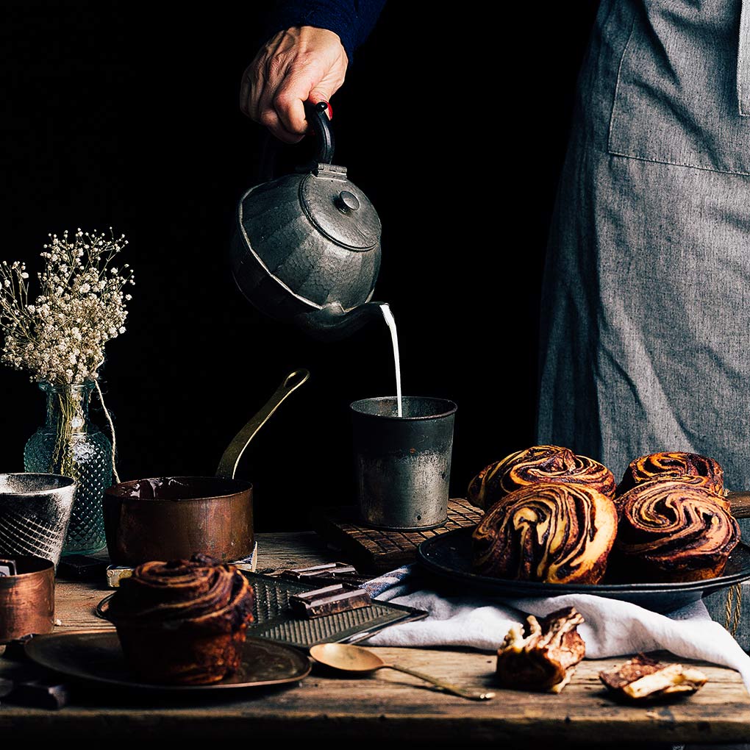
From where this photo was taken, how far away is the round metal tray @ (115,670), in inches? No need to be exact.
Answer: 47
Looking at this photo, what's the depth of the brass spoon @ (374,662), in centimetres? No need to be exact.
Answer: 123
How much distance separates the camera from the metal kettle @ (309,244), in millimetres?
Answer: 1642
